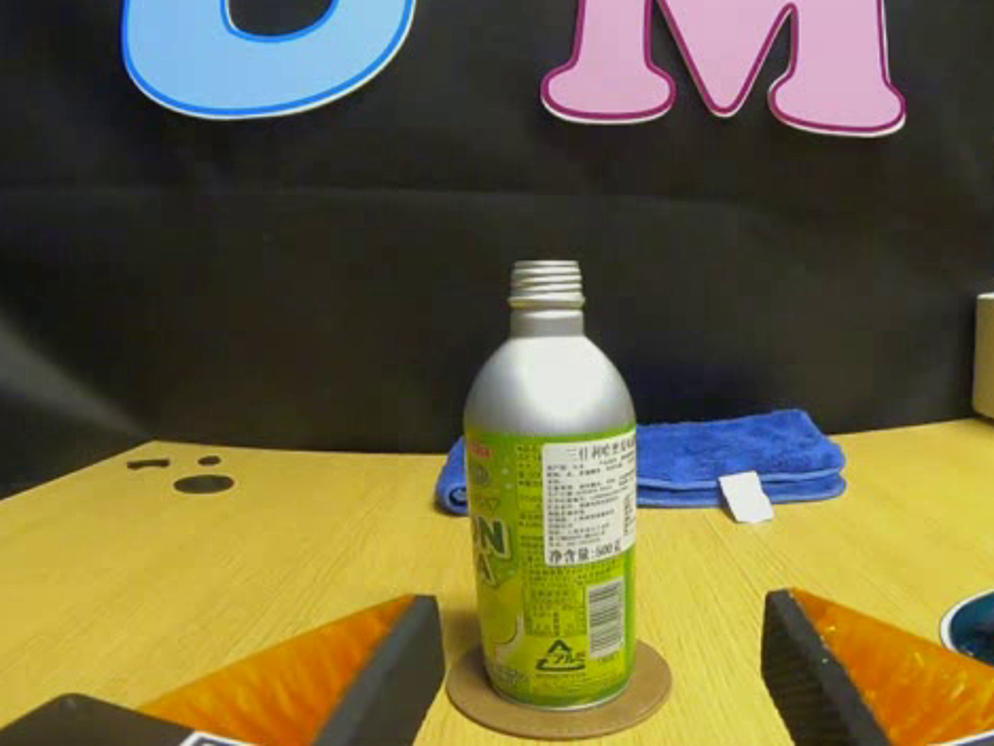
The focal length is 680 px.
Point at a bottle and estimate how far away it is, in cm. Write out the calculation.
Pixel: (549, 424)
Edge pixels: (467, 485), (636, 485)
Span in the image = 636 - 467 = 169 px
Physical span: about 6.0 cm
Depth = focal length * physical span / span in the image = 680 * 6.0 / 169 = 24.1 cm
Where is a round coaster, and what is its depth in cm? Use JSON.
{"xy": [522, 721], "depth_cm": 21.5}
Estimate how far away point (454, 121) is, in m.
0.543
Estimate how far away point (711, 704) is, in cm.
22.8
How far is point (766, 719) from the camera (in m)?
0.212
